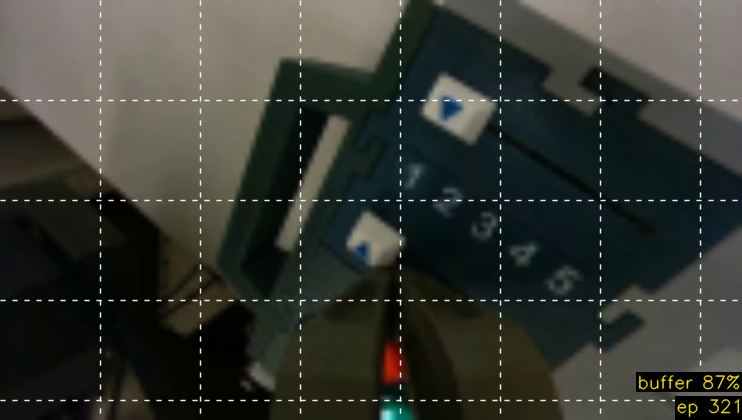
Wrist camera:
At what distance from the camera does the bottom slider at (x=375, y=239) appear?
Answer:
13.9 cm.
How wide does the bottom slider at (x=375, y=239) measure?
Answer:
1.9 cm.
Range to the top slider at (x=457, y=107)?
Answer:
10.4 cm.
